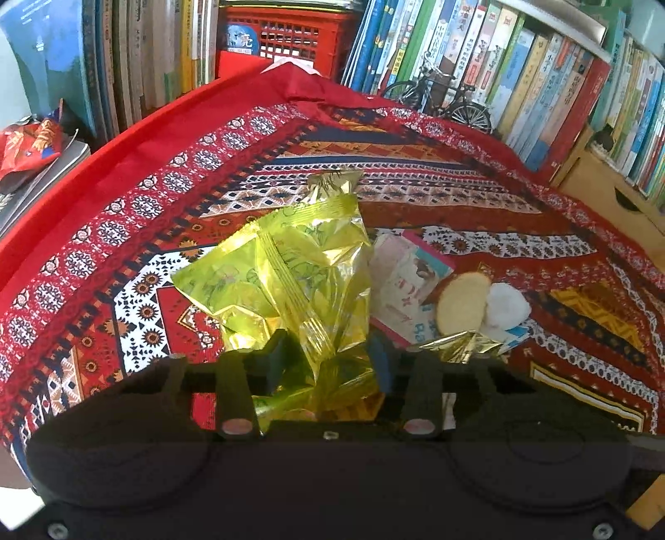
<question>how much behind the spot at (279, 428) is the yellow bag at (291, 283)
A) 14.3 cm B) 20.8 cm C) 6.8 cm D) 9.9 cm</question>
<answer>D</answer>
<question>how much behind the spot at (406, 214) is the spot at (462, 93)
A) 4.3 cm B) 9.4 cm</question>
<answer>B</answer>
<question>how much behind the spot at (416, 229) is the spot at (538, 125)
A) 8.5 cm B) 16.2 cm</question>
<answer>A</answer>
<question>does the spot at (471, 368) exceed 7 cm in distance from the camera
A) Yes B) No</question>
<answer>A</answer>
